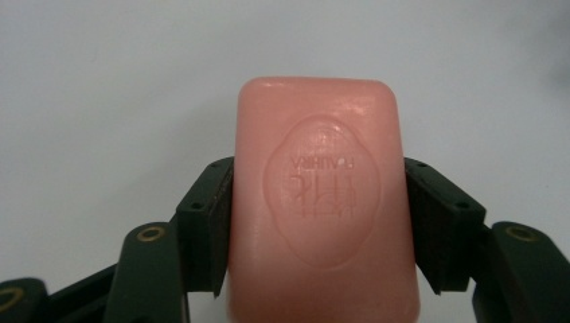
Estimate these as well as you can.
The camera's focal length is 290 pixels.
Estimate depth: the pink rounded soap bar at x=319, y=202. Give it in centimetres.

Approx. 7.8 centimetres

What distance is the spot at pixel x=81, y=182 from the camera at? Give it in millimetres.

Approx. 140 millimetres

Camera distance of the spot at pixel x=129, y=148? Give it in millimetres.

Approx. 147 millimetres

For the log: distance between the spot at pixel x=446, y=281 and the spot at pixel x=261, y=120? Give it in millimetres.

Approx. 64 millimetres

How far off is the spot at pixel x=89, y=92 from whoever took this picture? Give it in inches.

Approx. 6.2 inches

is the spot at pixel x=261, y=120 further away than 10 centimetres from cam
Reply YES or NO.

NO

